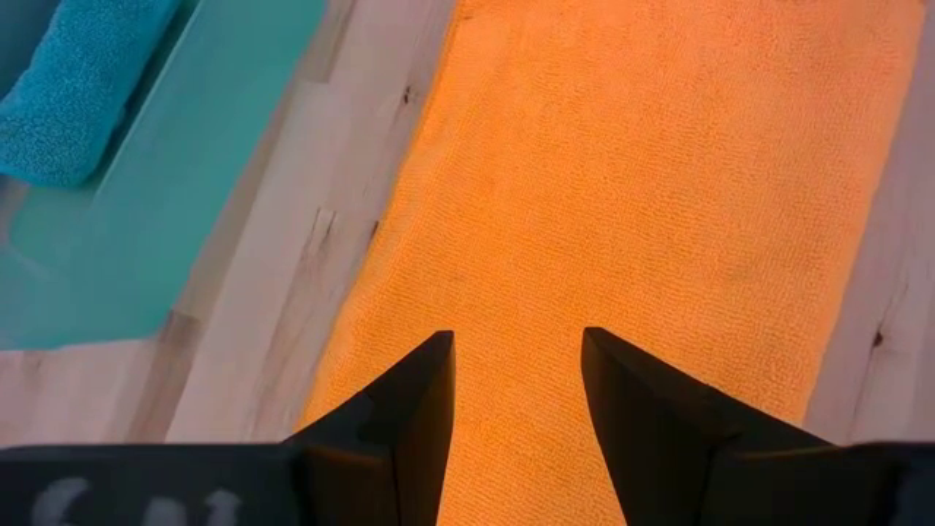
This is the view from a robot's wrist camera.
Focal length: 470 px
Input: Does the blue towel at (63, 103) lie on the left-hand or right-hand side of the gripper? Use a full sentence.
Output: With respect to the fingers, the blue towel at (63, 103) is located on the left.
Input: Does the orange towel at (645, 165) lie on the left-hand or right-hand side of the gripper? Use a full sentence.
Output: With respect to the fingers, the orange towel at (645, 165) is located on the right.
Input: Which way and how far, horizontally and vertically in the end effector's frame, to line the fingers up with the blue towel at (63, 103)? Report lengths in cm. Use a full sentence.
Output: To center the blue towel at (63, 103) on the tool axis, the gripper moves 25.9 cm to the left and 5.3 cm up.
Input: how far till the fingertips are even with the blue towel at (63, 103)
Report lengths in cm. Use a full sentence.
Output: To be level with the blue towel at (63, 103), the gripper must still advance 20.4 cm.
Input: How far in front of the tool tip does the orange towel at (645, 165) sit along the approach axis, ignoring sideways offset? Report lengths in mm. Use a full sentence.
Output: Depth-wise, along the approach, the orange towel at (645, 165) lies in front of the fingers by 124 mm.
